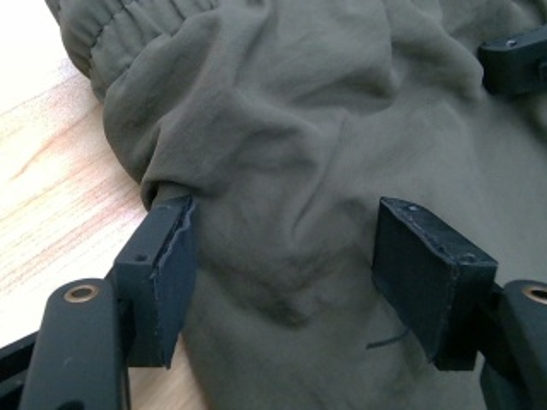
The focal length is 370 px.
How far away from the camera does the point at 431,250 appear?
7.5 cm

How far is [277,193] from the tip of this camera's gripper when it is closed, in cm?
1.9

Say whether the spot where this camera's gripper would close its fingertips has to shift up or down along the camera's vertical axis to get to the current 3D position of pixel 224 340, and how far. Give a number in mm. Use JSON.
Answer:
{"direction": "down", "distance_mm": 26}

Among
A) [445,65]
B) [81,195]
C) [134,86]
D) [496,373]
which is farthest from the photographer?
[445,65]

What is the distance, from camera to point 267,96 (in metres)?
0.100

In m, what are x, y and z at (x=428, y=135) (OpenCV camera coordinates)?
(0.054, -0.024, 0.132)

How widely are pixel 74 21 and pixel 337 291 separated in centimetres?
9.6

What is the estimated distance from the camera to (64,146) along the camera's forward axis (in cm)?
12.0

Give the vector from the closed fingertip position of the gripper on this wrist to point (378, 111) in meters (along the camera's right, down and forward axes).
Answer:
(0.031, -0.038, 0.011)

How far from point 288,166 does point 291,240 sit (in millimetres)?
20

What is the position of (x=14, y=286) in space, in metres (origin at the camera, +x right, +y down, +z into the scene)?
(-0.074, 0.023, 0.101)

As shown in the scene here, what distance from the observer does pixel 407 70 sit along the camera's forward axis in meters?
0.140

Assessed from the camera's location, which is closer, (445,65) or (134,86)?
(134,86)

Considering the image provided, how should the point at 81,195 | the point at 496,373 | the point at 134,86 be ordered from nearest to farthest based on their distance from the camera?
the point at 496,373 < the point at 134,86 < the point at 81,195

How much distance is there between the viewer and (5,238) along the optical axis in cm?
10.5

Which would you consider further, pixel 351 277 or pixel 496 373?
pixel 351 277

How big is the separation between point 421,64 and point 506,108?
0.050 meters

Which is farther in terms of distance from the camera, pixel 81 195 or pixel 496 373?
pixel 81 195

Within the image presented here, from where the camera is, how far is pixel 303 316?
0.314 ft

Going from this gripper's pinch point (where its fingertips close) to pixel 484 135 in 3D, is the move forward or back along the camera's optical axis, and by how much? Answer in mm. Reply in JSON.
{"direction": "forward", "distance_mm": 39}

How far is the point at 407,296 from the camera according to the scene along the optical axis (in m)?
0.083

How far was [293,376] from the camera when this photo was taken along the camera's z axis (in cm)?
9.2

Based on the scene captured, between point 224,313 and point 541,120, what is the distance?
0.157 meters

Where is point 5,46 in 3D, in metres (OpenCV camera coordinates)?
(-0.097, -0.057, 0.128)

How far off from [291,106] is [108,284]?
0.221 ft

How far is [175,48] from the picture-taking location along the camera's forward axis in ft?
0.294
